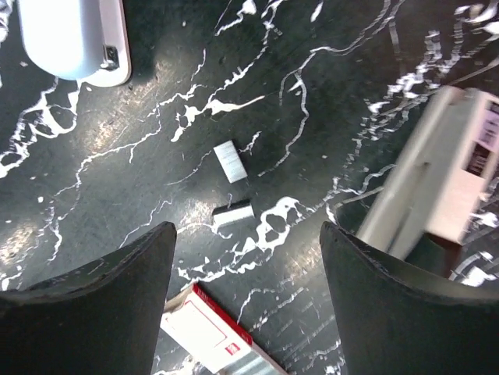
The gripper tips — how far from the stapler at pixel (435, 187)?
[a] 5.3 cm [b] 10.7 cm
b
